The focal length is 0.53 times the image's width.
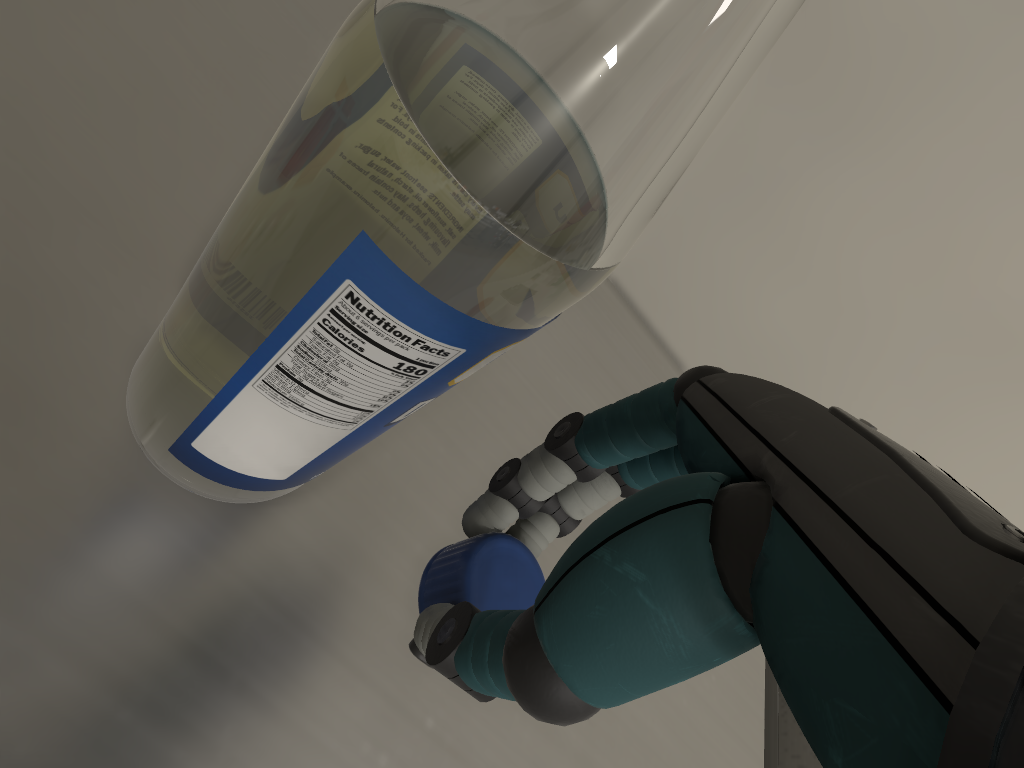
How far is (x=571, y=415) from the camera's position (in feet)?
0.488

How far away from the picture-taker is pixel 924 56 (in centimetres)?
30.0

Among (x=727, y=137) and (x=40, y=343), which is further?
(x=727, y=137)

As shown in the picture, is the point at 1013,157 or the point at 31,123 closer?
the point at 31,123

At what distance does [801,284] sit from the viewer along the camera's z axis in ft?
1.275

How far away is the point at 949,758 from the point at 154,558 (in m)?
0.178

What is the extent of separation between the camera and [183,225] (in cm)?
20.7

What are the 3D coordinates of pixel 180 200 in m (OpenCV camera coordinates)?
(-0.124, -0.069, 0.210)

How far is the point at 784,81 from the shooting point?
32.7 centimetres

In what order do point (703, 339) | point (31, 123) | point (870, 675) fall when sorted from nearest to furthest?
1. point (870, 675)
2. point (31, 123)
3. point (703, 339)

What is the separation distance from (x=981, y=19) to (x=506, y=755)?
0.408m

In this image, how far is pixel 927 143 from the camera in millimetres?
320

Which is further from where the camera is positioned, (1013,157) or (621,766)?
(1013,157)

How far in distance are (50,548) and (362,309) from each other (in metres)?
0.116

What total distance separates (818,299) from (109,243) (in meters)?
0.402

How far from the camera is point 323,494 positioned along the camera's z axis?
0.201 metres

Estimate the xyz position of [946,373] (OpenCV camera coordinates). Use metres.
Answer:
(0.300, -0.007, 0.388)

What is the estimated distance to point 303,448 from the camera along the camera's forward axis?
0.465 ft

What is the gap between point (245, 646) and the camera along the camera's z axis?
0.165m

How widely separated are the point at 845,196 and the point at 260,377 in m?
0.366

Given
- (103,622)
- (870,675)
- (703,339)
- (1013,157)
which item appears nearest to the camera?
(870,675)

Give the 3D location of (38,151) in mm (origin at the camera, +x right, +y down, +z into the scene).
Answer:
(-153, -75, 182)

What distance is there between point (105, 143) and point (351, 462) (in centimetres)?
14.2
